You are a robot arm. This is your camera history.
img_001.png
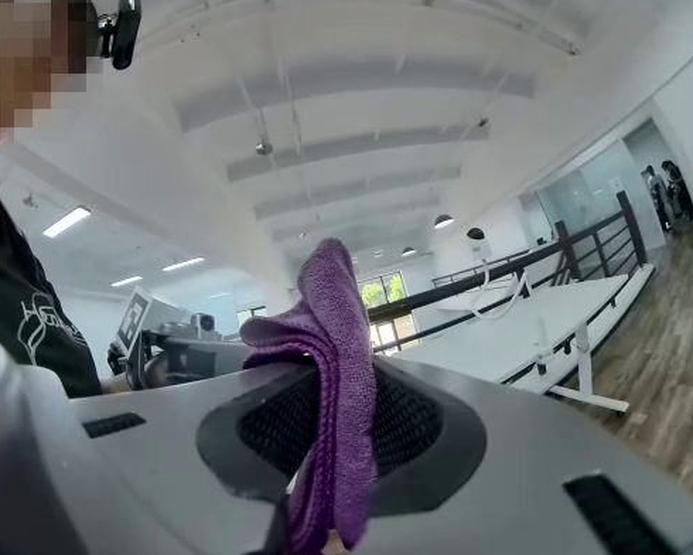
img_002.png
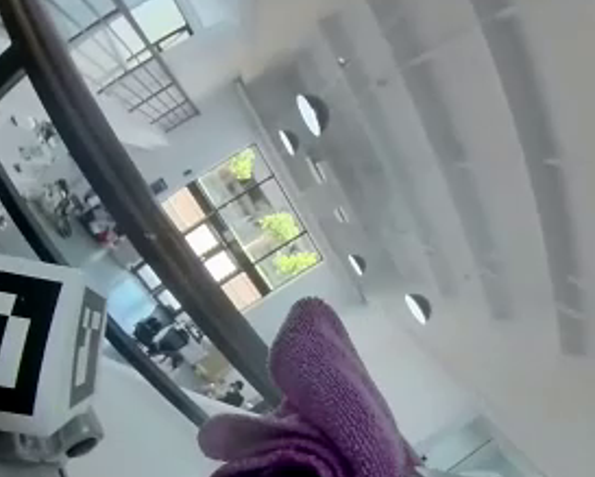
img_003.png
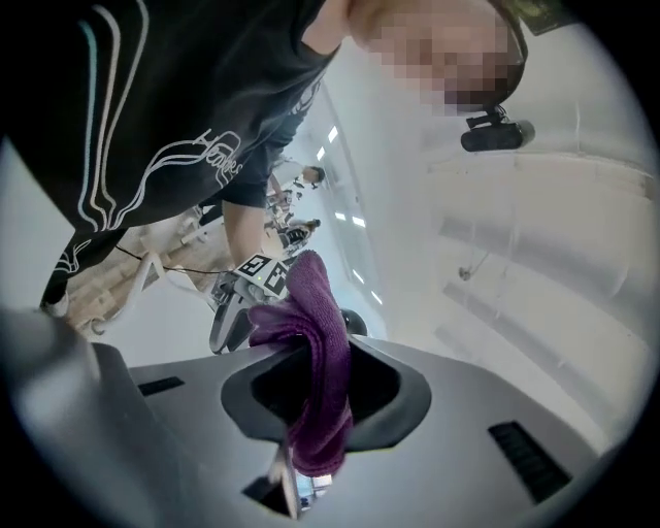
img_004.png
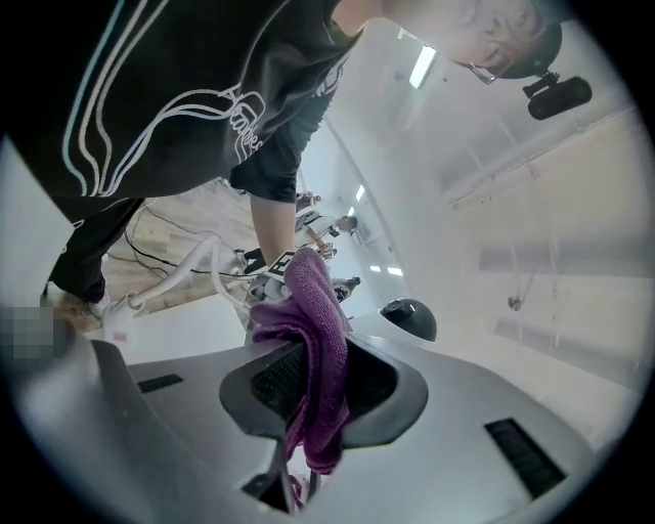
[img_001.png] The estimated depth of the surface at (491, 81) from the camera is 225 cm.
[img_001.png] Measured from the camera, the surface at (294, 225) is 587 cm away.
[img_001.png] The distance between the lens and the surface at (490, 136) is 393 cm.
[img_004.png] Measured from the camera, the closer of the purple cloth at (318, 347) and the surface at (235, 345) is the purple cloth at (318, 347).
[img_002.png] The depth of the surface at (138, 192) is 62 cm.
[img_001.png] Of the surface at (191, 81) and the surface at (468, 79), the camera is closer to the surface at (191, 81).
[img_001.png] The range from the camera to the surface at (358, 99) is 258 cm.
